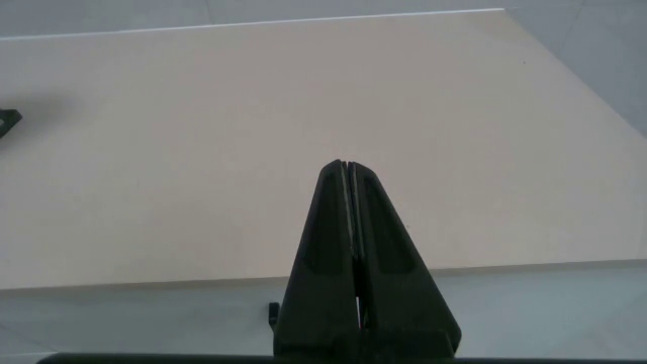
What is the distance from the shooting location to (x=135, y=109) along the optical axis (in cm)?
52.6

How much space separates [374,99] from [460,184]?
199 millimetres

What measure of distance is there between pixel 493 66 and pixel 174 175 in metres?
0.539

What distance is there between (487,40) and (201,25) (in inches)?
23.08

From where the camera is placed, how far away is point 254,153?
1.471 feet

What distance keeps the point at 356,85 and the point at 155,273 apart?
1.309 ft

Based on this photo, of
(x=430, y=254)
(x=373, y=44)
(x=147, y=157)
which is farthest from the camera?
(x=373, y=44)

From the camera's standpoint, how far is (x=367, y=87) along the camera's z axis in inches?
21.23

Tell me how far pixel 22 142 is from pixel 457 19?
2.630 ft

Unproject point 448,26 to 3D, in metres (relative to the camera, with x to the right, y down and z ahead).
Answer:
(0.257, -0.317, 0.668)

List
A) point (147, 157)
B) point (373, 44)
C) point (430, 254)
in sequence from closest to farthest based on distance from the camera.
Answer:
point (430, 254) → point (147, 157) → point (373, 44)

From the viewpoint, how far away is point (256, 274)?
0.333 m

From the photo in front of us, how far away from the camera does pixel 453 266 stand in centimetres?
32.5

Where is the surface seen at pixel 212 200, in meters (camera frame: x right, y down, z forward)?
(-0.131, 0.022, 0.396)

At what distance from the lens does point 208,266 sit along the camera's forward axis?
0.341 metres

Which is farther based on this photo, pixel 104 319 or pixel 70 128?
pixel 70 128

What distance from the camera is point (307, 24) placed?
704 mm

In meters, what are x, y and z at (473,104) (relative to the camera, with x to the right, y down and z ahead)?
(0.228, -0.117, 0.496)

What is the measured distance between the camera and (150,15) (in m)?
0.695

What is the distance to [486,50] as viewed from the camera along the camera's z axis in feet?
1.971

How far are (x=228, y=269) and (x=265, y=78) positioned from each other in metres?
0.357

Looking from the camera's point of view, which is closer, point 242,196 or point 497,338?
point 242,196

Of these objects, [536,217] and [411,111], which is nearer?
[536,217]
